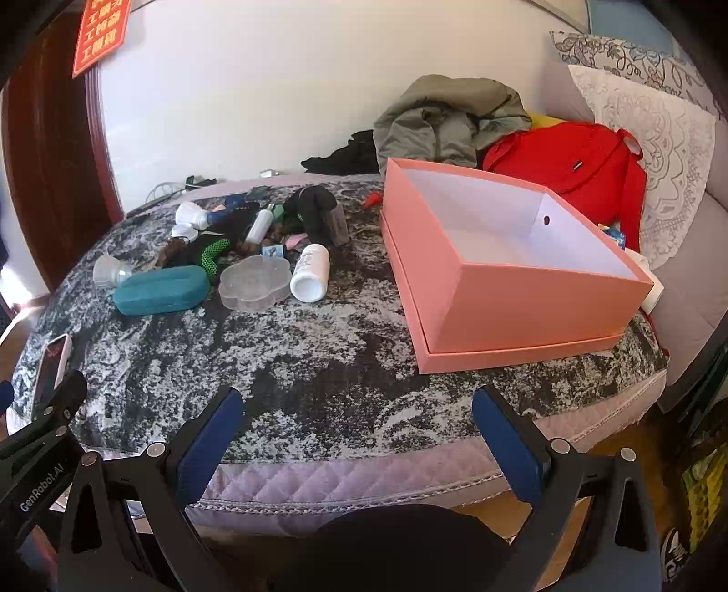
> For this image, is the red bag at (x=572, y=156) less than 20 cm away from the camera?
No.
> What's the z-distance of the grey jacket at (x=447, y=121) from the camera?
Approximately 55.3 cm.
> How far does the white pill bottle at (x=310, y=273) lie from the point of view of this shot?
Approximately 32.2 cm.
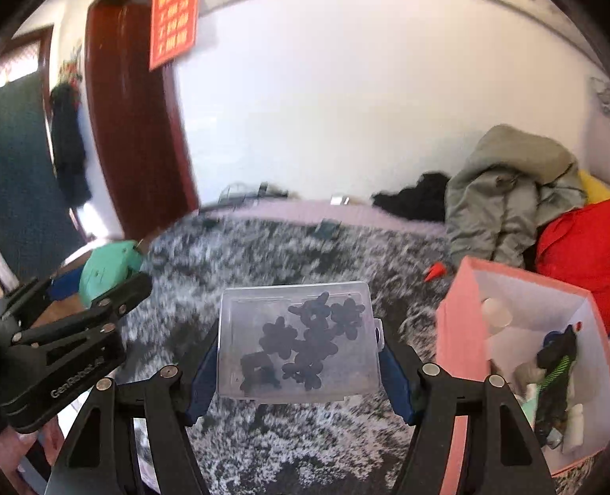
> For this image, is the dark green card at (x=327, y=230) less than 40 cm away from the camera?
No.
> What's the z-distance of the spot at pixel (x=123, y=119) from the camera?
Approximately 117.8 cm.
> How far does the pink storage bin at (x=459, y=320) lie from the point of view of this shot?
Approximately 27.6 cm.
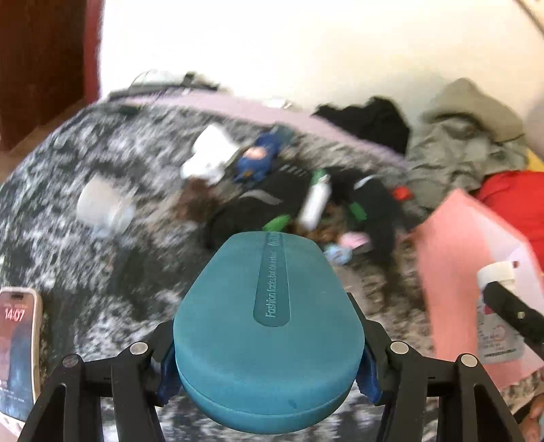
> For this image, is the spot at pixel (x=277, y=219) less than 44 cm away from the camera?
Yes.
> What's the z-distance of the spot at pixel (x=212, y=243) from the camera?
Approximately 26.6 cm.
> How far does the spot at pixel (x=140, y=350) lie from the point of view of this shot?
Approximately 6.5 cm.
